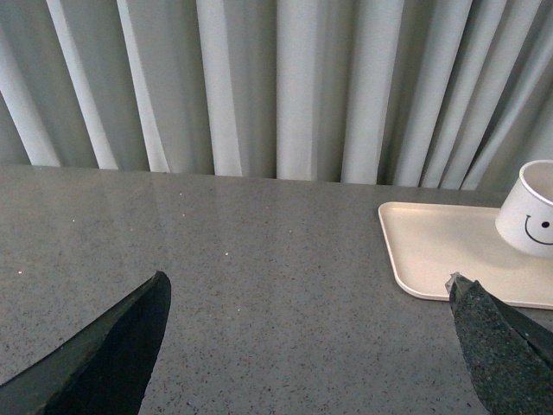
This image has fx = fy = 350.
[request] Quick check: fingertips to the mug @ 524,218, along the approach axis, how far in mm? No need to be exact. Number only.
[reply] 255
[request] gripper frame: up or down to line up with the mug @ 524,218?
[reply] down
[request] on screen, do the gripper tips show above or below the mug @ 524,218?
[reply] below
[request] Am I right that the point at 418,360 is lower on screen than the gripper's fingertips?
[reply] yes
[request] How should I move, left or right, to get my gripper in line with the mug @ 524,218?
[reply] right
